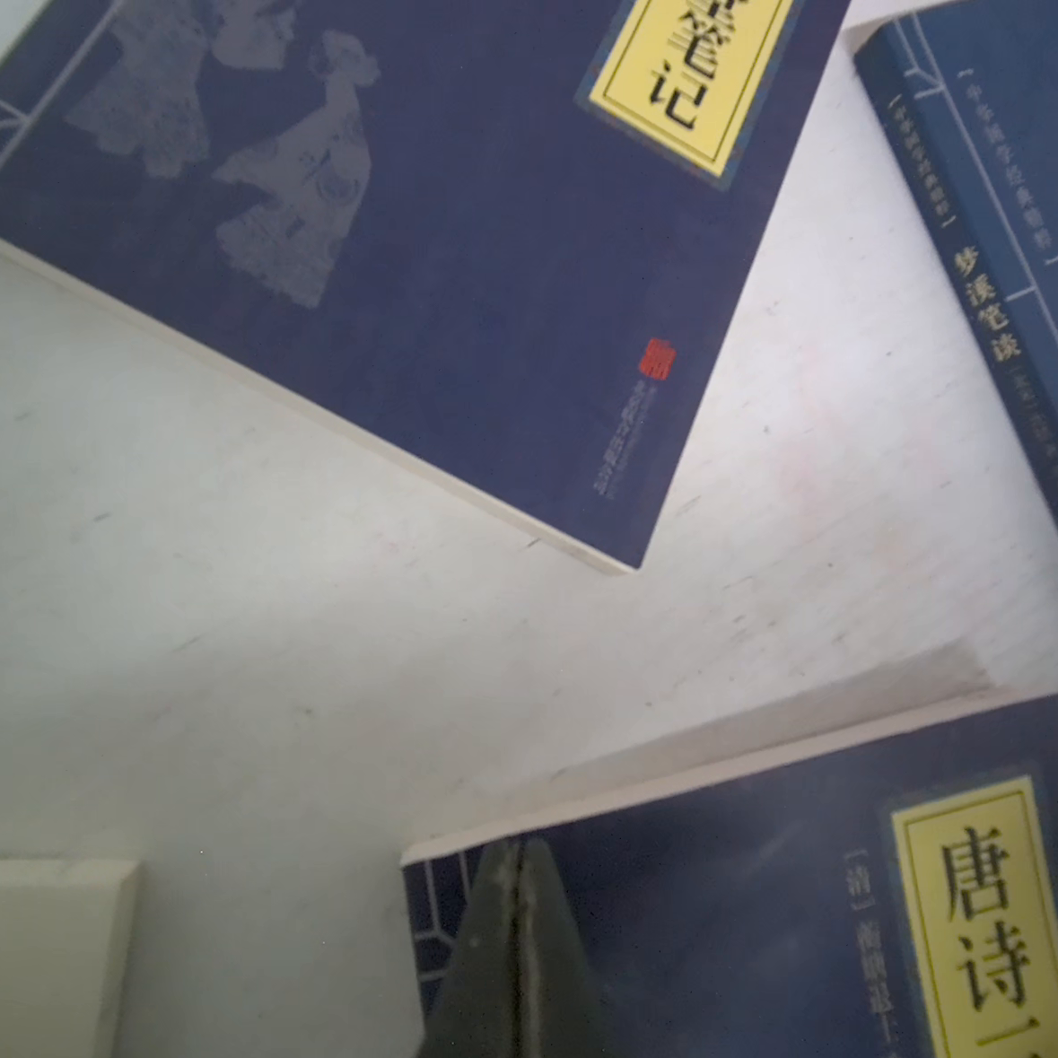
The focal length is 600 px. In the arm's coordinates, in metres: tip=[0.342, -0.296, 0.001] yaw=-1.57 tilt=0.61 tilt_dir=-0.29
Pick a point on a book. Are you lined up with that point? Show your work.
Book: at (741, 931)
Going straight down, the gripper lands at: (514, 853)
Offset right in the image: about 0.039 m
Offset up in the image: about -0.013 m
Image right, in the arm's axes = (cos(yaw), sin(yaw)) = (cos(-1.57), sin(-1.57)) = (0.001, -1.000)
Image up, in the arm's axes = (-sin(yaw), cos(yaw)) = (1.000, 0.001)
Move = offset right * image right + offset up * image up = 0.039 * (0.001, -1.000) + (-0.013) * (1.000, 0.001) = (-0.013, -0.039) m
Goal = tip + move = (0.342, -0.296) + (-0.013, -0.039) = (0.329, -0.335) m
Distance to move = sqrt((-0.013)^2 + (-0.039)^2) = 0.041 m
Lined up (within 0.02 m)? 0.041 >= 0.02, so no
